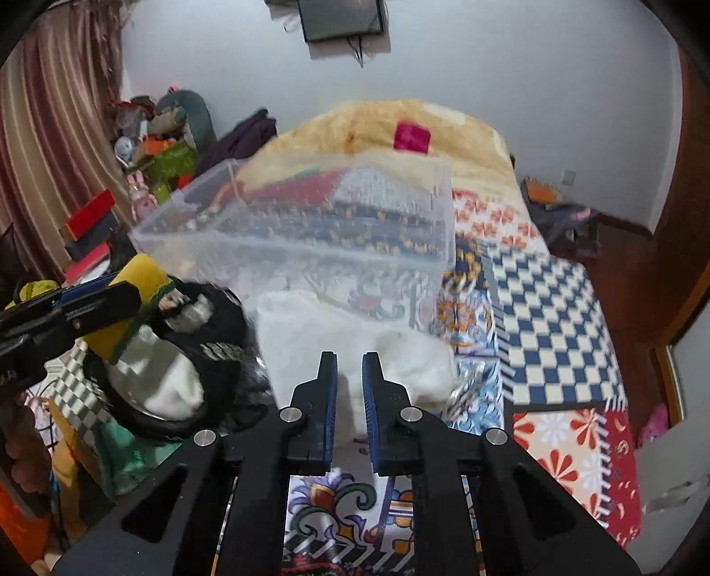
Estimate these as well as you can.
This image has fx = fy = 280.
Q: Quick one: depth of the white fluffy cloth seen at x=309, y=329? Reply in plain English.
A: I'd say 5.5 in.
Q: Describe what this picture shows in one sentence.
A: A black gripper reaches over a bed with a patterned cover, where a clear plastic box, a white cloth and a black bag lie, while another gripper at the left holds a yellow and green sponge.
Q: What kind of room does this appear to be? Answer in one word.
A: Bedroom
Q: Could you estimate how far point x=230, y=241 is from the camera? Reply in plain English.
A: It's 6.2 in away.
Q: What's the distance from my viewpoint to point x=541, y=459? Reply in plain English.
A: 4.6 in or so.
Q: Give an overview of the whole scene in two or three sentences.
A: The view looks over two black gripper fingers towards a clear plastic container and a white cloth on a colourful patterned bedspread. On the left, a second black gripper holds a yellow and green sponge near a dark bag with white material inside. Behind them are striped curtains, a pile of toys and other items, a yellowish blanket and a plain pale wall, with a doorway on the right.
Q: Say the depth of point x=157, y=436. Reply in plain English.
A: 4.1 in or so.
